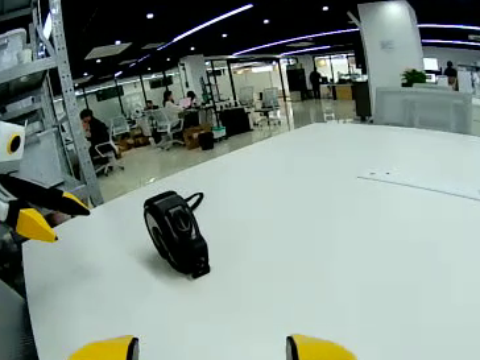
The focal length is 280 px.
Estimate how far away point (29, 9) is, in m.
1.043
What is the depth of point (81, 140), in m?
0.971
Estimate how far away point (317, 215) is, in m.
0.389
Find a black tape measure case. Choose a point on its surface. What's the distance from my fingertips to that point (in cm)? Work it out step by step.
Where the fingertips would meet: pixel (221, 335), depth: about 12.5 cm
Black tape measure case: pixel (178, 240), depth: about 30.8 cm
Ahead = object depth - fingertip depth = 30.8 - 12.5 = 18.3 cm
Right of the fingertips: about -4.3 cm
Down from the fingertips: about -2.6 cm
Distance = sqrt(ahead^2 + right^2 + down^2) = sqrt(18.3^2 + (-4.3)^2 + (-2.6)^2) = 19.0 cm
